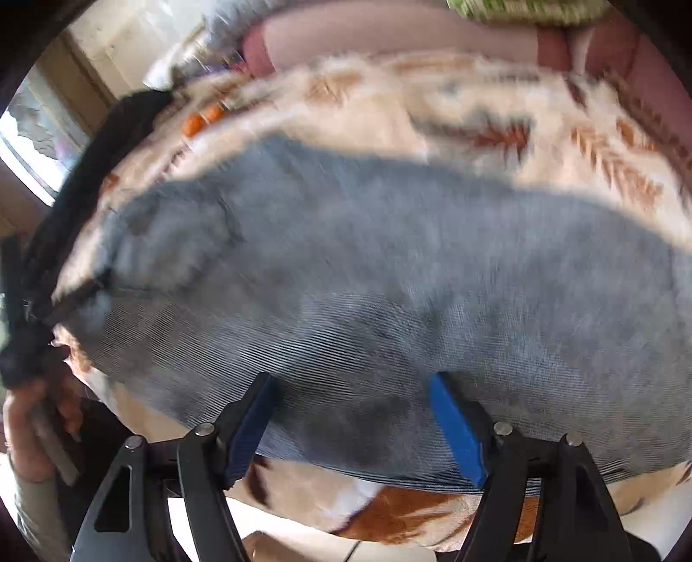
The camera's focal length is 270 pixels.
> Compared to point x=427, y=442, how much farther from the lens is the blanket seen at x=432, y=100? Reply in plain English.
The blanket seen at x=432, y=100 sits 125 mm further back.
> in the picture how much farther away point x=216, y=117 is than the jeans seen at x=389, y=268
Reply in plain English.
204 mm farther.
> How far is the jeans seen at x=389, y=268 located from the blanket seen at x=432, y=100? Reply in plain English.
That's roughly 240 mm.
